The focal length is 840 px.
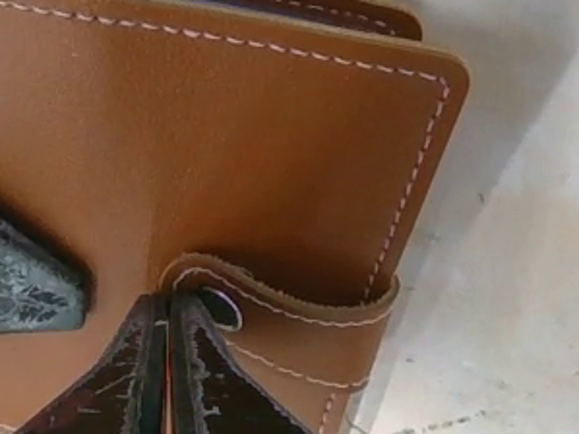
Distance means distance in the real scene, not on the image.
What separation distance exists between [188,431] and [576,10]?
0.278ft

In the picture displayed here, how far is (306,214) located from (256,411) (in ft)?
0.15

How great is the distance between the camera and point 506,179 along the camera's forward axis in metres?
0.14

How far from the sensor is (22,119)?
12.7cm

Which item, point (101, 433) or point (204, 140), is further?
point (204, 140)

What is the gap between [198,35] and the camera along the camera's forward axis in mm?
117

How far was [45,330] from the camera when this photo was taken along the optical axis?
149 millimetres

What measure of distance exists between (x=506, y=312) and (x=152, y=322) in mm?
63

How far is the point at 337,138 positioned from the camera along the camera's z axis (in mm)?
125

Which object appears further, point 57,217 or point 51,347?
point 51,347

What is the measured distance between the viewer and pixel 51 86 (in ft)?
0.40

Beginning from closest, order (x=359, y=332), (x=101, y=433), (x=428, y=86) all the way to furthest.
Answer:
1. (x=101, y=433)
2. (x=428, y=86)
3. (x=359, y=332)

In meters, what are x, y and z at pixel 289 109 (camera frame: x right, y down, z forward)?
(0.000, -0.016, 0.123)

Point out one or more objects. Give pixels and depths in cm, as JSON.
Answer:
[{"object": "brown card holder", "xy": [190, 134], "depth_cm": 12.6}]

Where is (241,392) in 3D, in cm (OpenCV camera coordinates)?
(-0.6, 2.0, 9.8)

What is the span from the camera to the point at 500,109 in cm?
13.7

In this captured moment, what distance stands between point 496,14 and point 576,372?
0.06 m

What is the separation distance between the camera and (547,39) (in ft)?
0.43
